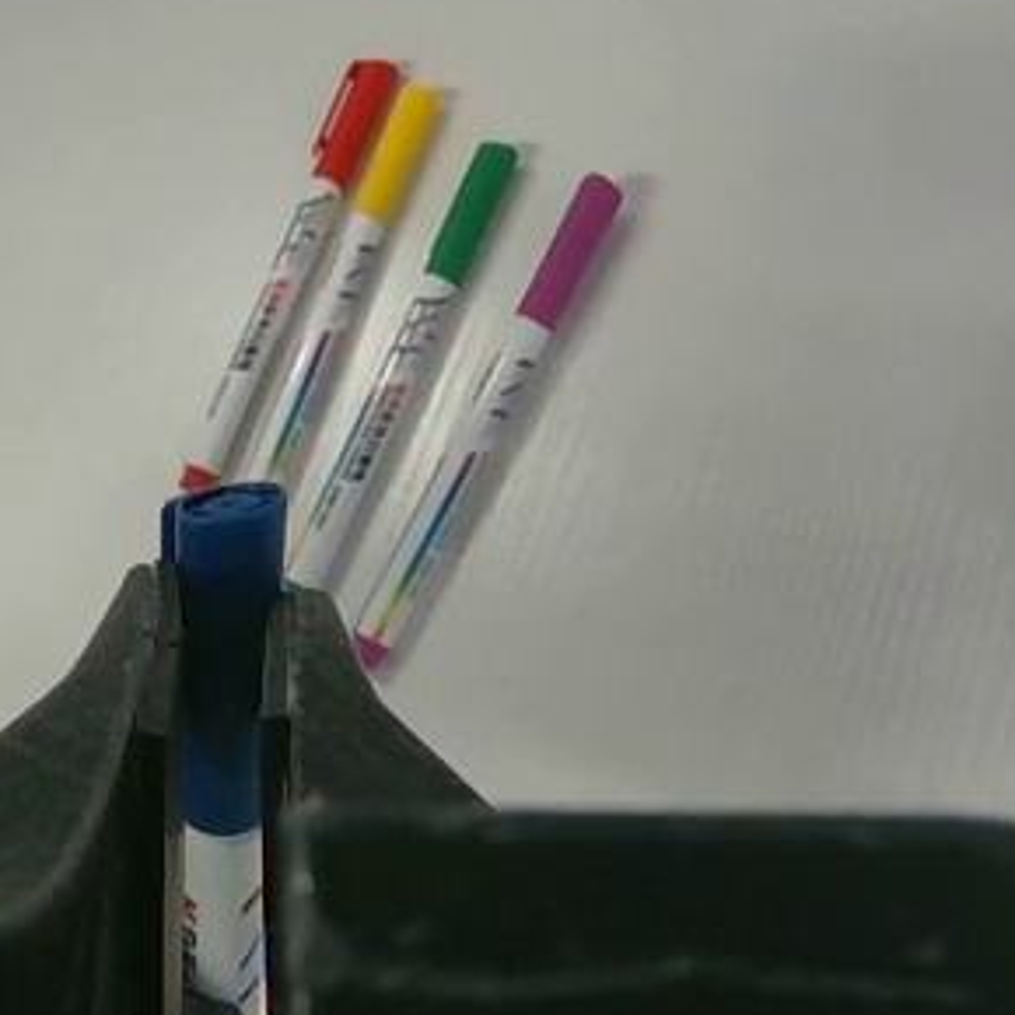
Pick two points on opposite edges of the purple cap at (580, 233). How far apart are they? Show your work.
Actual size: about 4.2 cm
Edge pixels: (536, 323), (608, 179)
Apparent size = sqrt((608 - 536)^2 + (323 - 179)^2) = 161 px
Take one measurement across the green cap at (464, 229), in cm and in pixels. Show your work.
Actual size: about 4.1 cm
Edge pixels: (442, 279), (504, 145)
Apparent size = sqrt((504 - 442)^2 + (279 - 145)^2) = 148 px
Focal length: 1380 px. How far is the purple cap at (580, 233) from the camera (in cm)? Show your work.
Depth = focal length * actual size / apparent size = 1380 * 4.2 / 161 = 36.0 cm
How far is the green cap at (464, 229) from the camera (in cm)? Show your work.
Depth = focal length * actual size / apparent size = 1380 * 4.1 / 148 = 38.2 cm
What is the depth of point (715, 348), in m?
0.341
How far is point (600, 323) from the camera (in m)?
0.359
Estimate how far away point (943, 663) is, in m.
0.295
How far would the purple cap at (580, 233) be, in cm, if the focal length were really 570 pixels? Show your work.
Depth = focal length * actual size / apparent size = 570 * 4.2 / 161 = 14.9 cm
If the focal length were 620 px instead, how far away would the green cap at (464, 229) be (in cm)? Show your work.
Depth = focal length * actual size / apparent size = 620 * 4.1 / 148 = 17.2 cm
